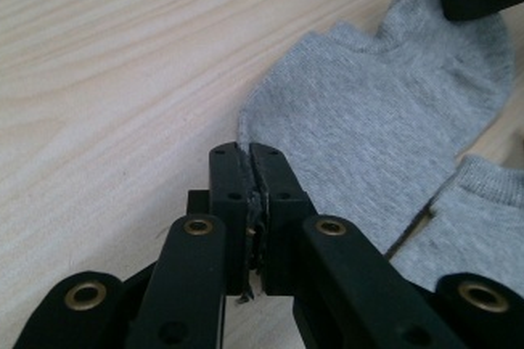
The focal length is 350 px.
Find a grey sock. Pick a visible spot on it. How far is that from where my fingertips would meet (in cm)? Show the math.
Where the fingertips would meet: at (243, 179), depth ≈ 11.4 cm
Grey sock: at (370, 105), depth ≈ 14.0 cm
Forward = object depth - fingertip depth = 14.0 - 11.4 = 2.6 cm
Right of the fingertips ≈ 5.3 cm
Down from the fingertips ≈ -2.8 cm
Straight-line distance = sqrt(forward^2 + right^2 + down^2) = sqrt(2.6^2 + 5.3^2 + (-2.8)^2) = 6.5 cm
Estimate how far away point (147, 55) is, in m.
0.155
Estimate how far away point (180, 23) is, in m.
0.166
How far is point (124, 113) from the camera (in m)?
0.140
